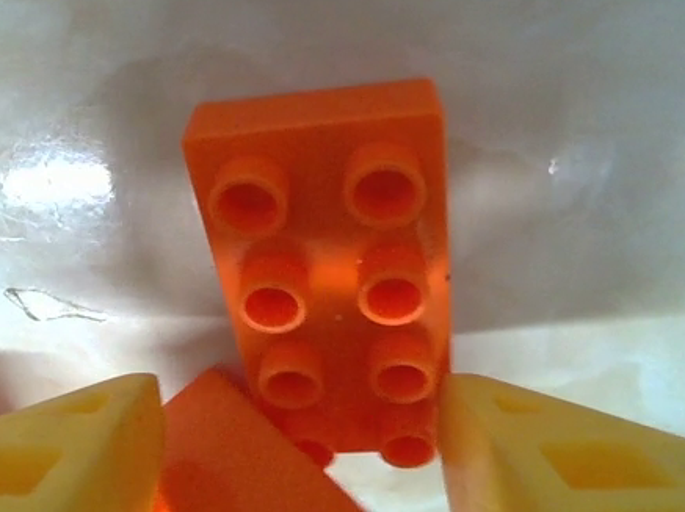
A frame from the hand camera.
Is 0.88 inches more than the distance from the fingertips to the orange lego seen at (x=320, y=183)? No
